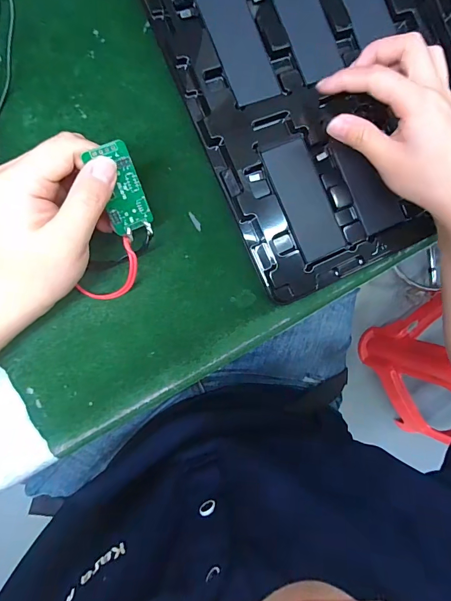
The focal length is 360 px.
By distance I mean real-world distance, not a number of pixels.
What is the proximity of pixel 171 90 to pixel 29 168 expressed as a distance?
133mm

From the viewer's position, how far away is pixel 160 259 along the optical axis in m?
0.272

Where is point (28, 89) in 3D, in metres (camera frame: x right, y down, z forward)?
(-0.136, -0.147, 0.256)

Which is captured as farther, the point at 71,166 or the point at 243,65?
the point at 243,65

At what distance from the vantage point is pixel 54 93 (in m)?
0.258

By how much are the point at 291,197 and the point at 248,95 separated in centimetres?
8.3

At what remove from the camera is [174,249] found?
0.274 metres

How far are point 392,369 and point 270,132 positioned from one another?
88.9 centimetres

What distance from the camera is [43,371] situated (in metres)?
0.265

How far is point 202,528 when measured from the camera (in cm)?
25.1

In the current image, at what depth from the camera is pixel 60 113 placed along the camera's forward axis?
261mm

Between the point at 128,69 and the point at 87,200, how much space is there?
137 mm

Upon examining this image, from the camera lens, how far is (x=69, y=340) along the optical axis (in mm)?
267

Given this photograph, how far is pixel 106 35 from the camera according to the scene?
26.3 centimetres

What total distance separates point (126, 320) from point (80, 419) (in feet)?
0.247

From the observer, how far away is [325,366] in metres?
0.522

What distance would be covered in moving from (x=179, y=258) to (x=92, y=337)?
8.3 cm

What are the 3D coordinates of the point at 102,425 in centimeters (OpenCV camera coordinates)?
(-8.6, 8.8, 27.2)

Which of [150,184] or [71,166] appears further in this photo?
[150,184]

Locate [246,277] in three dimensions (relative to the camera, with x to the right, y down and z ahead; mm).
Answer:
(17, -18, 283)

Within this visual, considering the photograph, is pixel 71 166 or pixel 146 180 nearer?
pixel 71 166
